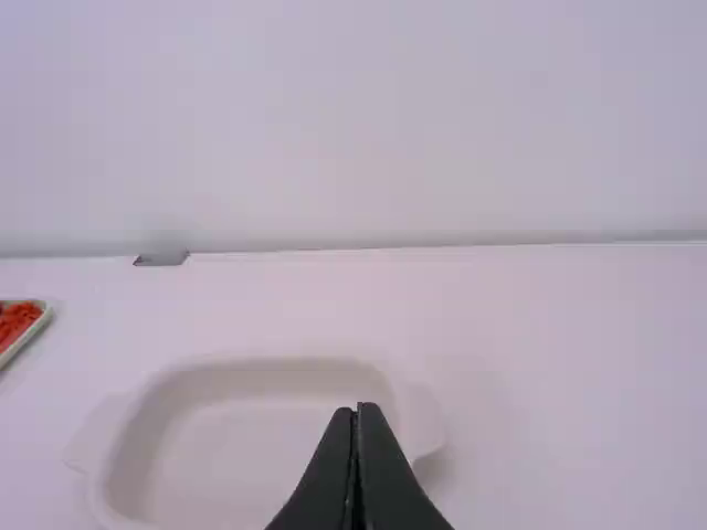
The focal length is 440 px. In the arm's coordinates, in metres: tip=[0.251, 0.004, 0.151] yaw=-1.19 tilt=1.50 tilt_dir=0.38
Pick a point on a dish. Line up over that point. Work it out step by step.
Dish: pixel (249, 426)
Going straight down, the gripper lands: below the picture
Gap right in the picture: about -0.085 m
Gap up in the picture: about 0.160 m
Picture right, in the arm's axes = (cos(yaw), sin(yaw)) = (cos(-1.19), sin(-1.19)) = (0.372, -0.928)
Picture up, in the arm's axes = (-sin(yaw), cos(yaw)) = (0.928, 0.372)
Move = gap right * picture right + gap up * picture up = -0.085 * (0.372, -0.928) + 0.160 * (0.928, 0.372) = (0.117, 0.138) m
Goal = tip + move = (0.251, 0.004) + (0.117, 0.138) = (0.368, 0.142) m
Distance to move = sqrt(0.117^2 + 0.138^2) = 0.181 m
Already lined up (within 0.02 m)? 0.181 >= 0.02, so no
